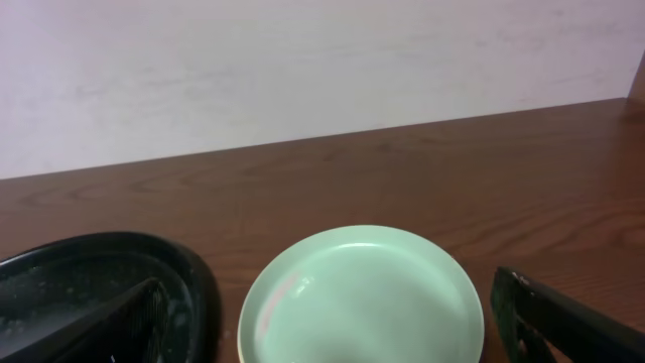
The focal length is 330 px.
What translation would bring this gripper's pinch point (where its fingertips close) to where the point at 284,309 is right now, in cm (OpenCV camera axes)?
(-3.1, 8.0, 19.5)

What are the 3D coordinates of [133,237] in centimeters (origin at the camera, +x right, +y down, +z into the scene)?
(-22.6, 7.0, 39.4)

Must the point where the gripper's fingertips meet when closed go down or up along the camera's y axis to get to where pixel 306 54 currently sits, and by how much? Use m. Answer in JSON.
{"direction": "up", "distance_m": 0.246}

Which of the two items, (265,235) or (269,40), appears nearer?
(265,235)

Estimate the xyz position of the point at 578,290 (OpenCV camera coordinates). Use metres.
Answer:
(0.219, 0.094, 0.273)

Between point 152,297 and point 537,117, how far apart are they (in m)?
0.67

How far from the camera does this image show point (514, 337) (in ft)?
0.28

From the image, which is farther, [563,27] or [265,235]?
[563,27]

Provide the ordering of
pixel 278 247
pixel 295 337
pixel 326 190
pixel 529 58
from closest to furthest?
1. pixel 295 337
2. pixel 278 247
3. pixel 326 190
4. pixel 529 58

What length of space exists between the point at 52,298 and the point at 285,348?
0.27m

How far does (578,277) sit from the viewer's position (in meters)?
0.28

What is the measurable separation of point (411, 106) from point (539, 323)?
564 mm

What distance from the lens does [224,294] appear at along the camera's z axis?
1.052 ft

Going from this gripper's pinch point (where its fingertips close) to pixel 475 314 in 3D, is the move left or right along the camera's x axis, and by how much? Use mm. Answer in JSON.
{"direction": "right", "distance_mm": 117}

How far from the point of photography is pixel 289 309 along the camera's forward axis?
290 mm

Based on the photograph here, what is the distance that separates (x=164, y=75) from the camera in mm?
558

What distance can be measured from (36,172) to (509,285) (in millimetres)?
834

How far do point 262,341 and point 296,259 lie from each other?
8.2cm

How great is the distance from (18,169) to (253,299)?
2.172 feet

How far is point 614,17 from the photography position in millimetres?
530

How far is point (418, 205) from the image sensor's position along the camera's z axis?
40.4 cm

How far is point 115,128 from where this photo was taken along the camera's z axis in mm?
604

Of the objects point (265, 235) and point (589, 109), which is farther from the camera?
point (589, 109)

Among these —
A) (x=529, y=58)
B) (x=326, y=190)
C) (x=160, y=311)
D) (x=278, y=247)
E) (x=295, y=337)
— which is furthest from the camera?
(x=529, y=58)

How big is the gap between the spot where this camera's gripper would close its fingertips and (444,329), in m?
0.20

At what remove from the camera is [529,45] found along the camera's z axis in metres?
0.55

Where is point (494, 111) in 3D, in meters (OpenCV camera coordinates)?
(0.327, -0.129, 0.608)
